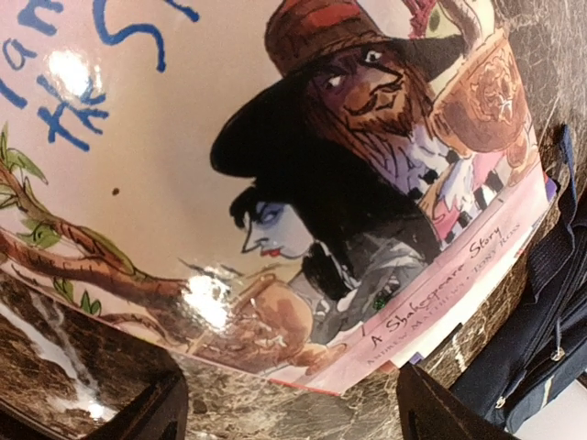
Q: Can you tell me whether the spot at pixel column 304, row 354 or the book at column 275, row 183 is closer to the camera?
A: The book at column 275, row 183 is the nearer one.
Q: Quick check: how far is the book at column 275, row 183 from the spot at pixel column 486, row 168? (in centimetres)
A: I'd say 7.0 centimetres.
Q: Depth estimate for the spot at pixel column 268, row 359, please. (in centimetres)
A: The depth is 10.1 centimetres.
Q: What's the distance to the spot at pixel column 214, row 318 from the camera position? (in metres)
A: Looks like 0.085 metres.
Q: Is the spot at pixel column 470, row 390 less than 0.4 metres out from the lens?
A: Yes.
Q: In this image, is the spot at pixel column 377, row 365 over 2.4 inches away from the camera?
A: Yes.
